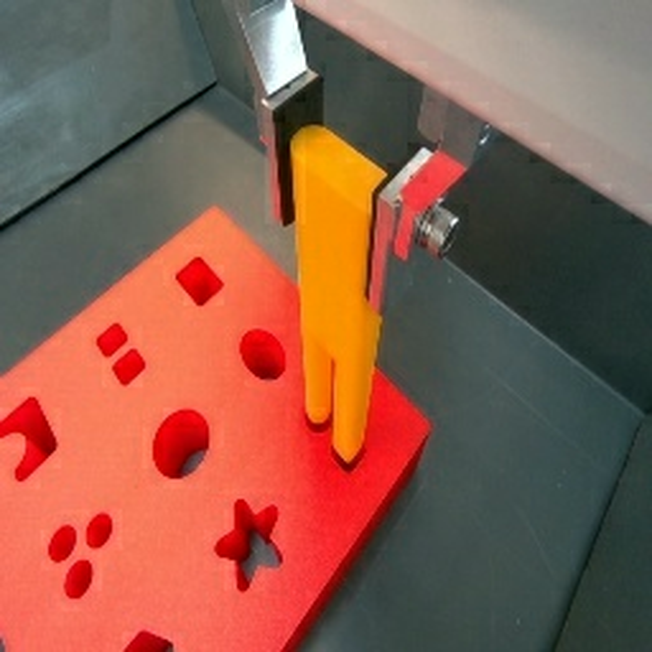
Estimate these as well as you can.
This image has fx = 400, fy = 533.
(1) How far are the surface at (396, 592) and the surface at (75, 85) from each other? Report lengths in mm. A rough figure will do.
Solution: 499 millimetres
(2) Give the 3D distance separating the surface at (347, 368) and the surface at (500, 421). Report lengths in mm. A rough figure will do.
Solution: 189 millimetres
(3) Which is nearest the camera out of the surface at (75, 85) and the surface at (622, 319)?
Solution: The surface at (622, 319)
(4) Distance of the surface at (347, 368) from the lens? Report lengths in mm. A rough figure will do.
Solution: 172 millimetres
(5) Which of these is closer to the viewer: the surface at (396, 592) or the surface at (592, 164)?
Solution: The surface at (592, 164)
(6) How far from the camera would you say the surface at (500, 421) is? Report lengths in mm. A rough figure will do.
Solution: 305 millimetres
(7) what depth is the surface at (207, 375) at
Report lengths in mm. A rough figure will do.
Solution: 271 millimetres
